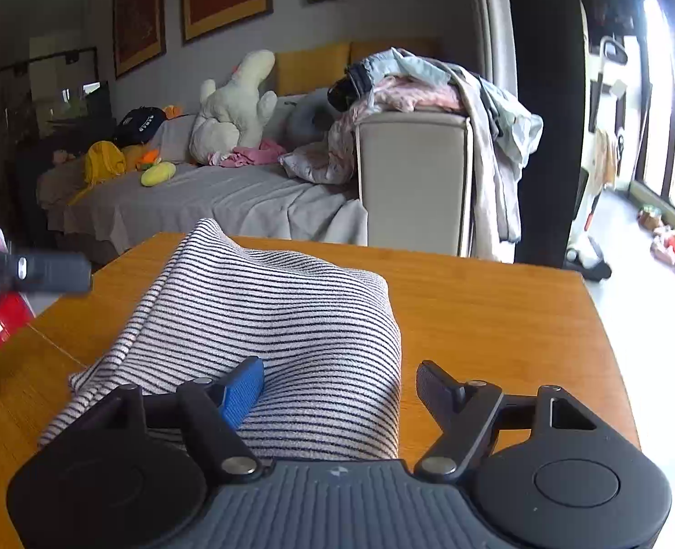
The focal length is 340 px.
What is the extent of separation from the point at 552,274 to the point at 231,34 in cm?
198.8

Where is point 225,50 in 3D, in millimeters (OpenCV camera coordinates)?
(-644, -1292, 1562)

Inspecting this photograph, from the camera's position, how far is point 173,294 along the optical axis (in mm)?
159

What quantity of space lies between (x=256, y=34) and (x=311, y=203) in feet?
4.371

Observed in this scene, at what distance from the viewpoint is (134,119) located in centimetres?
169.5

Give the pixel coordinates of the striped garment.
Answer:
(280,324)

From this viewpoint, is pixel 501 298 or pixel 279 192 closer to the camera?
pixel 501 298

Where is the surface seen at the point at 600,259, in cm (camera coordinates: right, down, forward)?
(123.0, -8.3, 123.7)

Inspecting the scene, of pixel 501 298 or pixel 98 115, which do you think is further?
pixel 98 115

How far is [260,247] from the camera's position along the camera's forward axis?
1.318 feet

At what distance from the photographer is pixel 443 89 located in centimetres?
64.7

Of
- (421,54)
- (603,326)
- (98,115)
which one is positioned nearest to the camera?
(603,326)

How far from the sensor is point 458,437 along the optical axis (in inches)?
2.49

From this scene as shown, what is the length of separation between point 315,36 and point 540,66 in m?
1.060

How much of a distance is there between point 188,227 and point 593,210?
1674 mm

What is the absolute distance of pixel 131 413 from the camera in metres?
0.069

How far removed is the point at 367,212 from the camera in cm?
75.6

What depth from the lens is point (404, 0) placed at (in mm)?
1118
